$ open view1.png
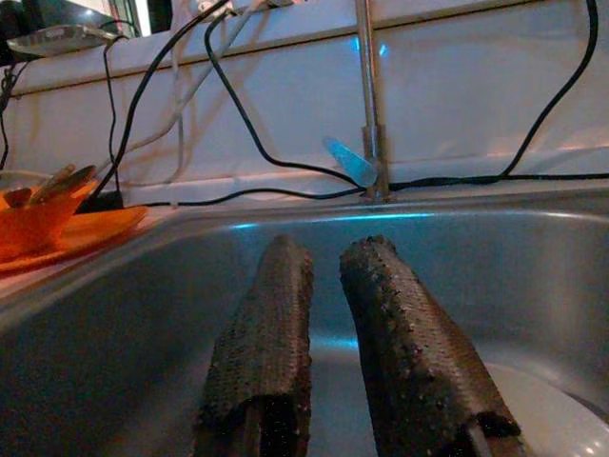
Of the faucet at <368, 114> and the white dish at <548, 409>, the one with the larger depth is the faucet.
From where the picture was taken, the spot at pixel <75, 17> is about 63 cm away.
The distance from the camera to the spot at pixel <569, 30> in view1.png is 40 cm.
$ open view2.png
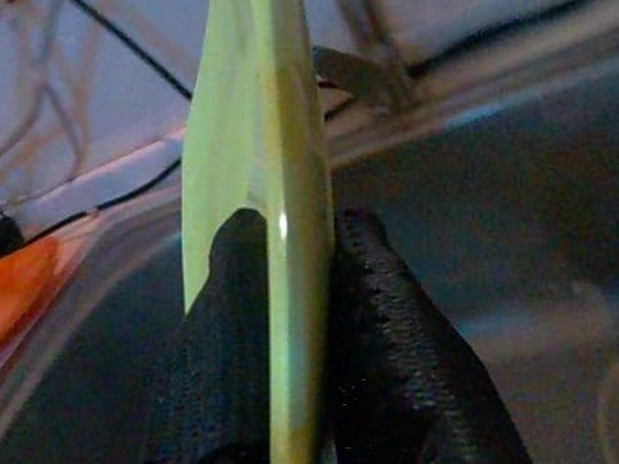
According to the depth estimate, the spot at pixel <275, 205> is 7 cm from the camera.
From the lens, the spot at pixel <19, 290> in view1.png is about 32 cm away.
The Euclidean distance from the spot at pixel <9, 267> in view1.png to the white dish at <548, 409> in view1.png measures 51 cm.
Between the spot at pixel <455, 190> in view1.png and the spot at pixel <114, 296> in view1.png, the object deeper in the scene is the spot at pixel <455, 190> in view1.png.
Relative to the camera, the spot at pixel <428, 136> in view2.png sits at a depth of 36 cm.
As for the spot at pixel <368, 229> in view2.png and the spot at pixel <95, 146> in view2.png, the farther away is the spot at pixel <95, 146> in view2.png.
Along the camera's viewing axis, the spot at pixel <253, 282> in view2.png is 7 cm out.
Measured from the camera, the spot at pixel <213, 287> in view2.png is 7 cm away.
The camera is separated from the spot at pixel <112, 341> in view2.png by 38 cm.
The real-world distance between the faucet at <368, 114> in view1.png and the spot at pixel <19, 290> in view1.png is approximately 38 cm.
